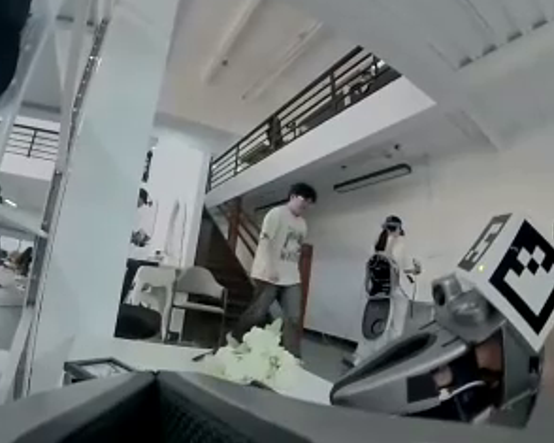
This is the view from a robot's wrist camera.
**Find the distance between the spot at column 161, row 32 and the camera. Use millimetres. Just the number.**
844

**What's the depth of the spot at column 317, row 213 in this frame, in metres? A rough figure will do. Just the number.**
5.09

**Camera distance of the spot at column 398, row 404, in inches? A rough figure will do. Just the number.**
7

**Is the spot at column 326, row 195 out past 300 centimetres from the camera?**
Yes

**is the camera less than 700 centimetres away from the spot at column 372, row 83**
Yes

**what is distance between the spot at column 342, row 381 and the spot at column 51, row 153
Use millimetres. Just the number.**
6203

